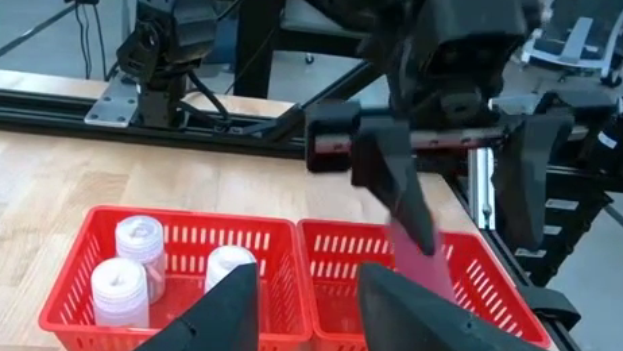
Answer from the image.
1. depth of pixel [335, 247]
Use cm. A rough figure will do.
It's about 35 centimeters away.
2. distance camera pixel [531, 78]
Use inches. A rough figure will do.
That's 139 inches.
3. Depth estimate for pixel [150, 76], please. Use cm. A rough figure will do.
I'd say 47 centimeters.
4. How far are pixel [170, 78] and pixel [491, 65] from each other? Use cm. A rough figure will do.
35 centimeters or so.
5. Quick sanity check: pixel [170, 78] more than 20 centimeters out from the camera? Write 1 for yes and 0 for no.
1
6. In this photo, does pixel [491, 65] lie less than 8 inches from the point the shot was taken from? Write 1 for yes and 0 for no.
0
